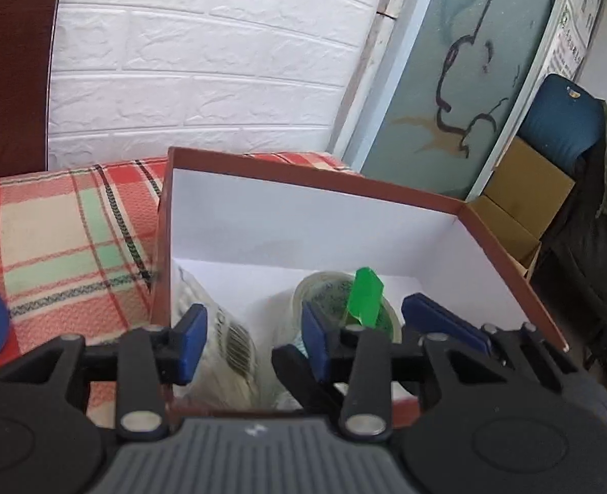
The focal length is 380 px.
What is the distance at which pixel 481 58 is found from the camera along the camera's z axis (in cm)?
84.0

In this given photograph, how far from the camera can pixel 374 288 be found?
0.879 feet

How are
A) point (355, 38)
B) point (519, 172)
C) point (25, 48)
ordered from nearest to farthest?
1. point (25, 48)
2. point (355, 38)
3. point (519, 172)

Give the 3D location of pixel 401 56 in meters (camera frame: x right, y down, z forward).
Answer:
(0.183, -0.329, 0.596)

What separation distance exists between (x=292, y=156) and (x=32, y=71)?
38.2 cm

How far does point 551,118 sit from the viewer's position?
3.876 ft

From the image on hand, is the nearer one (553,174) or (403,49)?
(403,49)

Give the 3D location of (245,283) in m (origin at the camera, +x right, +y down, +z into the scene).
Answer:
(-0.049, 0.031, 0.321)

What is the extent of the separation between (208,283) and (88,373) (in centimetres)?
22.5

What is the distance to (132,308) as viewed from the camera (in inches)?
10.14

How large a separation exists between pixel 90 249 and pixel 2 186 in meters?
0.132

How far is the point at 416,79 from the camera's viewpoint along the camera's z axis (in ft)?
2.312

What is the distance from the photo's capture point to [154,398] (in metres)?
0.067

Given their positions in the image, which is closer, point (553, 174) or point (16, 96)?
point (16, 96)

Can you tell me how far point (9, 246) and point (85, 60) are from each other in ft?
0.703

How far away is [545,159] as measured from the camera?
4.054ft

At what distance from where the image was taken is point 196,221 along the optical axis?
0.284 m
